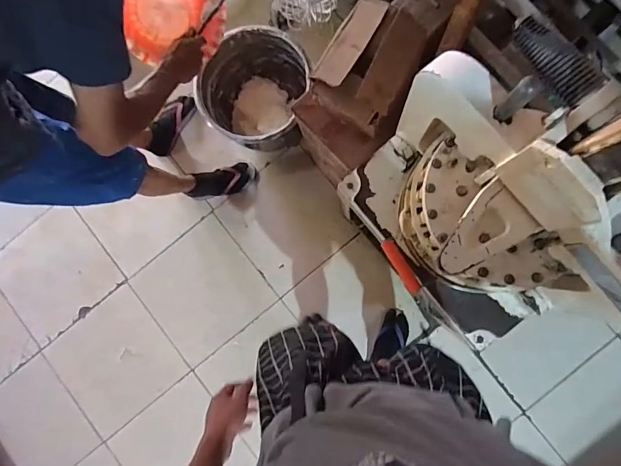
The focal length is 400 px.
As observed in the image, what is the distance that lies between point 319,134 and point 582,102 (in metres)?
0.673

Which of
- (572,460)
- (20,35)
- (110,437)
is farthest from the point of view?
(110,437)

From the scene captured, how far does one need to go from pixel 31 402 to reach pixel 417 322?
1416 millimetres

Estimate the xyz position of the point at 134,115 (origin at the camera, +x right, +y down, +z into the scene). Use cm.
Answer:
(-29.5, -19.8, 68.7)

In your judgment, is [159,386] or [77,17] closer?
[77,17]

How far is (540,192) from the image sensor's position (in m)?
0.488

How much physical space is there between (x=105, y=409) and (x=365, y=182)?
4.173 ft

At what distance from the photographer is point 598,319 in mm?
1306

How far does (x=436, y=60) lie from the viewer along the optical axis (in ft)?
1.800

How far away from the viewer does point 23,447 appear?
151.5 cm

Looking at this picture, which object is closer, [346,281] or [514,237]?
[514,237]

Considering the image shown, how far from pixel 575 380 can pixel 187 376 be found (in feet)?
4.325

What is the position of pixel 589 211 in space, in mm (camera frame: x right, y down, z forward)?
(303, -23, 422)

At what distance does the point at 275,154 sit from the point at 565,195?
3.599 feet

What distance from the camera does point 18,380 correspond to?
4.922 feet

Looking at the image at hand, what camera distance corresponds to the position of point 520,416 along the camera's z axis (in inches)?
50.53

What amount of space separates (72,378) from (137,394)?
0.800ft

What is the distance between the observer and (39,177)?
0.743 meters

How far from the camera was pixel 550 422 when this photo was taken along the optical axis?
1.266 meters

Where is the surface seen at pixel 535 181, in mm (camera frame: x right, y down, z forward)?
(276, -63, 479)

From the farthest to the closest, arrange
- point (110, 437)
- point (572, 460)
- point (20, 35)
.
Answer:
point (110, 437) → point (572, 460) → point (20, 35)

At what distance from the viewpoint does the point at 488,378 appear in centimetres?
132.6
